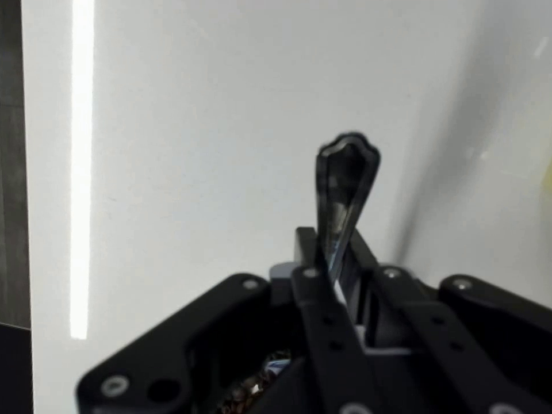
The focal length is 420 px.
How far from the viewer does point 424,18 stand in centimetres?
21.4

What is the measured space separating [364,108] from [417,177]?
0.157 ft

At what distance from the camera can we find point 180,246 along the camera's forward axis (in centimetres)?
26.4

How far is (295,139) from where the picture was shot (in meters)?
0.238

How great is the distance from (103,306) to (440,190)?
22.6 cm

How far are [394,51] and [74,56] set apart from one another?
17.6cm

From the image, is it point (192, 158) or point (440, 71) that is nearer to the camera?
point (440, 71)

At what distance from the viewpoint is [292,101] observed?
232mm

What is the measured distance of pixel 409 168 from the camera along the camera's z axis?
9.32 inches

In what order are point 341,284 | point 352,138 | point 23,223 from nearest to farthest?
point 352,138
point 341,284
point 23,223

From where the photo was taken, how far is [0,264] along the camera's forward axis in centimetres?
128.0

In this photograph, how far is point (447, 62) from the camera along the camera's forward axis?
0.717 feet

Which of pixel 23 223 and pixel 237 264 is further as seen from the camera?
pixel 23 223

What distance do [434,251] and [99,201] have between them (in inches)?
8.06

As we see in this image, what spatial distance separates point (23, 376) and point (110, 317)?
1.453 m

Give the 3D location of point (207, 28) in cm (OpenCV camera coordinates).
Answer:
(-3.7, -9.6, 22.4)

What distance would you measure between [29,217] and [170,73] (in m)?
0.137

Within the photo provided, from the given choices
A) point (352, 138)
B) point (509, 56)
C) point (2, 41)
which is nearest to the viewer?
point (352, 138)

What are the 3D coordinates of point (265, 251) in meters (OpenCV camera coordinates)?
(-0.007, 0.027, 0.260)

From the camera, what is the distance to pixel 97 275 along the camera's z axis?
0.906 feet

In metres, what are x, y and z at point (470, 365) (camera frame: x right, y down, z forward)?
(0.038, 0.031, 0.085)

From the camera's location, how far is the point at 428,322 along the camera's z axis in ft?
0.328

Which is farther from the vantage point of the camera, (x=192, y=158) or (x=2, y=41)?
(x=2, y=41)
